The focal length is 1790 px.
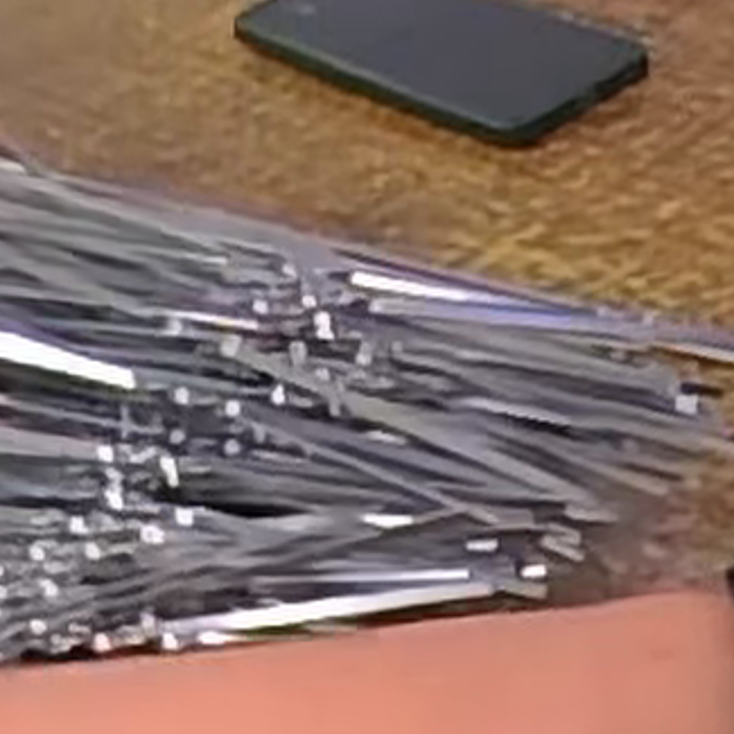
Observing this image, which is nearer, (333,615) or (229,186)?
(333,615)

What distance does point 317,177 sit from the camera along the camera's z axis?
64.2 centimetres

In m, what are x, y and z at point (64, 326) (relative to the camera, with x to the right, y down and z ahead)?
(-0.071, -0.010, 0.422)

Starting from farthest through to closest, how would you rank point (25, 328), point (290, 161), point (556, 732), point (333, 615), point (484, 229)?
point (290, 161), point (484, 229), point (25, 328), point (333, 615), point (556, 732)

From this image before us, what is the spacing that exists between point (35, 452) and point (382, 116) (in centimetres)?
29.2

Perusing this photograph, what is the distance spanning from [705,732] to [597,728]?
19 millimetres

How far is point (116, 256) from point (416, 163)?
0.225 meters

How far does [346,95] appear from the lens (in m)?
0.691

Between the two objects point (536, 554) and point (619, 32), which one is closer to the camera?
point (536, 554)

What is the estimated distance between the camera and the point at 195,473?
0.408m

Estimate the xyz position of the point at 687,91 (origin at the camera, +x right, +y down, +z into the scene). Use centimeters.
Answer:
(11.8, -10.2, 65.3)

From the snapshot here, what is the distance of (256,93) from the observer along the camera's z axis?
705mm

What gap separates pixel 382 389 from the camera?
16.55 inches

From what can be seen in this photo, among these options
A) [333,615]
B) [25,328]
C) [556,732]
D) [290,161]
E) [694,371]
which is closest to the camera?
[556,732]

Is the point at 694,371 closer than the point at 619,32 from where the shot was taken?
Yes

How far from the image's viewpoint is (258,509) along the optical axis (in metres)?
0.402

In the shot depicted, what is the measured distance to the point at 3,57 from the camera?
77.7cm

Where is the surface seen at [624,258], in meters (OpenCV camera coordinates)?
(0.082, -0.035, 0.569)

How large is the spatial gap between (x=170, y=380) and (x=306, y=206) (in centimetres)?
21.8

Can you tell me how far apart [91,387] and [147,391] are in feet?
0.045

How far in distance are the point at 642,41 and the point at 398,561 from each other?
370 millimetres

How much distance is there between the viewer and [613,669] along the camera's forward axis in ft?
1.003

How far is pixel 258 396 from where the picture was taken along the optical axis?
41.3cm
